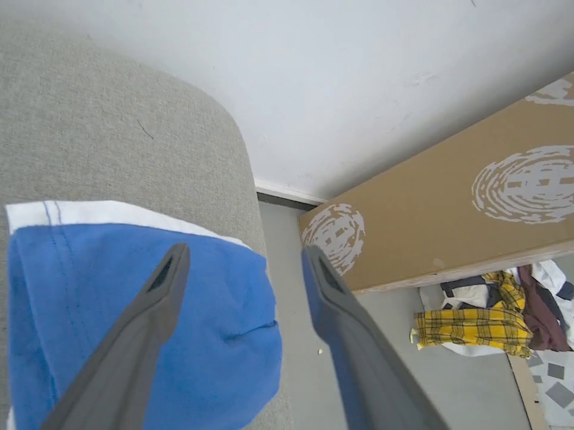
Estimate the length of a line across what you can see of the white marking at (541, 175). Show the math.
Real size ≈ 12.0 cm
Endpoints: (539, 147), (546, 222)
Size in pixels = sqrt((546 - 539)^2 + (222 - 147)^2) = 75 px
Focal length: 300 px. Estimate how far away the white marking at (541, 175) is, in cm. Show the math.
Depth = focal length * real size / size in pixels = 300 * 12.0 / 75 = 48.0 cm
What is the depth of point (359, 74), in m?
0.47
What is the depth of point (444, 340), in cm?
90.2
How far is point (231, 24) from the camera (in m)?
0.37
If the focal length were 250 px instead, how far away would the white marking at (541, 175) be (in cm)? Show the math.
Depth = focal length * real size / size in pixels = 250 * 12.0 / 75 = 40.0 cm
